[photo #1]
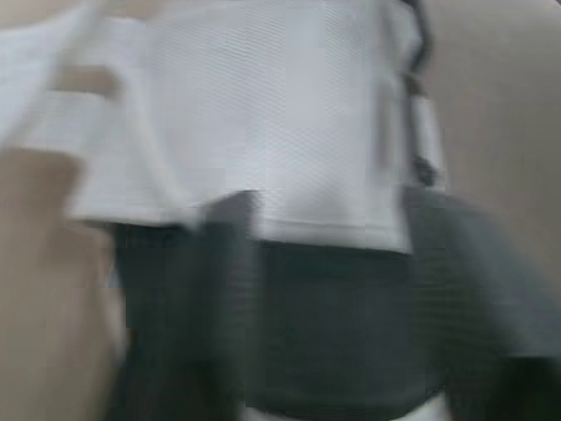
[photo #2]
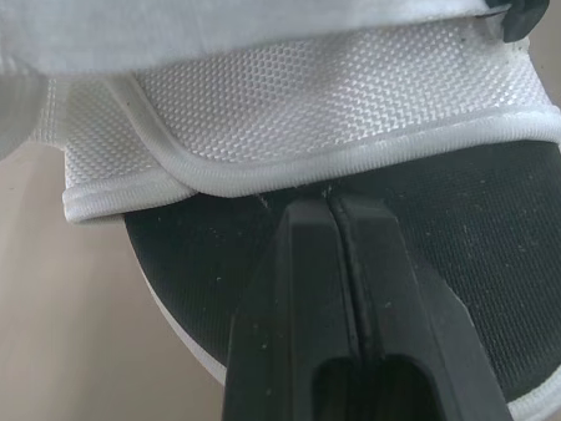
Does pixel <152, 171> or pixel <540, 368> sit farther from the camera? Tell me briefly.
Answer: Out of pixel <152, 171> and pixel <540, 368>, the one further from the camera is pixel <152, 171>.
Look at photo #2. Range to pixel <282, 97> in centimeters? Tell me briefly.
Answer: Relative to the camera, pixel <282, 97> sits at a depth of 10 cm.
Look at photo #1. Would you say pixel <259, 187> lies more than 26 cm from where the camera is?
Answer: No
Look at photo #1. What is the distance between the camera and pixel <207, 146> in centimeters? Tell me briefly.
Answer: The range from the camera to pixel <207, 146> is 13 cm.
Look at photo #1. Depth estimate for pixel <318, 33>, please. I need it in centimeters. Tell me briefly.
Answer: Measured from the camera, pixel <318, 33> is 15 cm away.
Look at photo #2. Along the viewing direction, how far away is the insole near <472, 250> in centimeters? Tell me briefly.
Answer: From the lens, the insole near <472, 250> is about 10 cm away.
